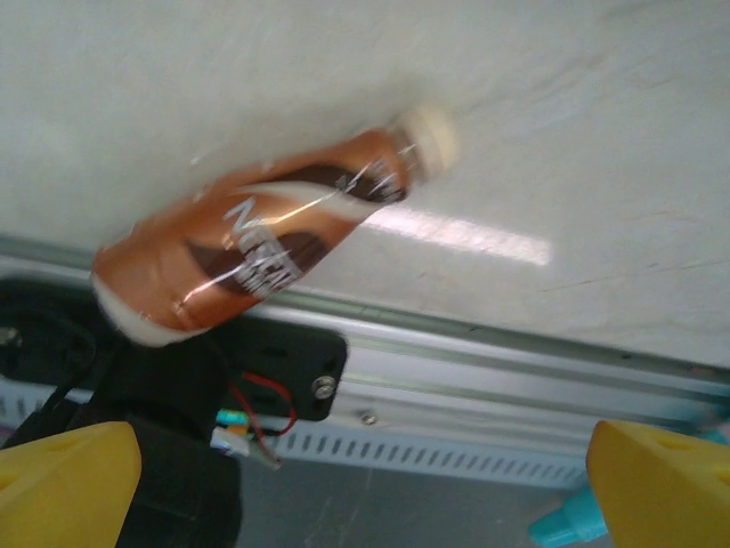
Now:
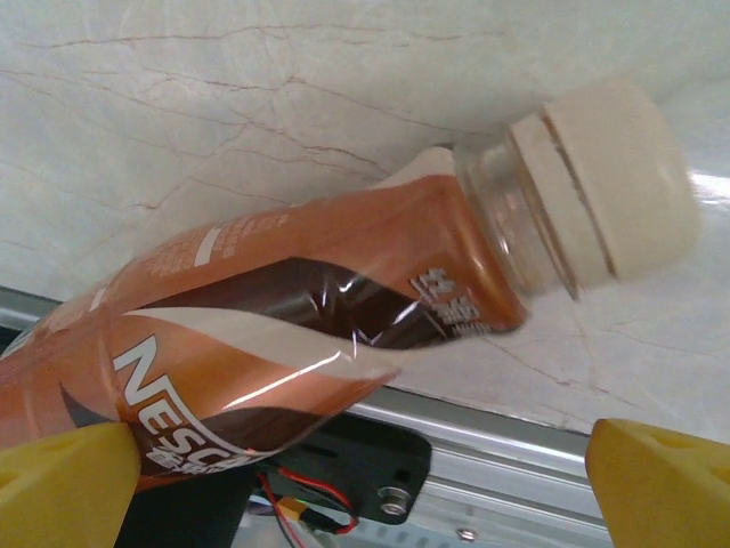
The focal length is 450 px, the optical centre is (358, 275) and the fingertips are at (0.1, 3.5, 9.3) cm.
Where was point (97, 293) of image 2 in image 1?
[196, 194]
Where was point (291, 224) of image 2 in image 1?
[309, 153]
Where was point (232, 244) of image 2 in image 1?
[281, 163]
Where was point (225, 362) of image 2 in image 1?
[290, 204]
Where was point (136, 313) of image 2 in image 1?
[235, 191]
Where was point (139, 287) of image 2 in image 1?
[230, 184]
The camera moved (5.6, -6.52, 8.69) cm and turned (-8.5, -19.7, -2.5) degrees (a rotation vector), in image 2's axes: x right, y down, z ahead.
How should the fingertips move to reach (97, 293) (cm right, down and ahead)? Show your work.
In image 1: (196, 194)
Lens distortion: small
With the camera's turn undone = (196, 194) rotated by (8.5, 19.7, 2.5) degrees = (360, 126)
Disparity in x = 360 − 97 = 263 px
Pixels from centre = 360 − 358 = 2 px
Depth = (focal length × move right − pixels from centre × move ahead) / disparity = (450 × 5.6 − 2 × 8.69) / 263 = (2520 − 17.38) / 263 = 2502.62 / 263 = 9.5 cm
Right of the camera = (x − centre x) × depth / focal length = (97 − 358) × 9.5 / 450 = -5.5 cm
Down from the camera = (y − centre y) × depth / focal length = (293 − 275) × 9.5 / 450 = 0.4 cm
From the fingertips = (right, down, depth) − fingertips = (-5.5, 0.4, 9.5) − (0.1, 3.5, 9.3) = (-5.6, -3.1, 0.2) cm
Would closing now pinch that exact spot? no
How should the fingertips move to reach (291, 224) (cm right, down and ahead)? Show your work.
In image 1: (309, 153)
Lens distortion: small
With the camera's turn undone = (309, 153) rotated by (8.5, 19.7, 2.5) degrees = (475, 74)
Disparity in x = 475 − 291 = 184 px
Pixels from centre = 475 − 358 = 117 px
Depth = (focal length × move right − pixels from centre × move ahead) / disparity = (450 × 5.6 − 117 × 8.69) / 184 = (2520 − 1016.73) / 184 = 1503.27 / 184 = 8.2 cm
Right of the camera = (x − centre x) × depth / focal length = (291 − 358) × 8.2 / 450 = -1.2 cm
Down from the camera = (y − centre y) × depth / focal length = (224 − 275) × 8.2 / 450 = -0.9 cm
From the fingertips = (right, down, depth) − fingertips = (-1.2, -0.9, 8.2) − (0.1, 3.5, 9.3) = (-1.3, -4.4, -1.1) cm
Would closing now pinch that exact spot? no
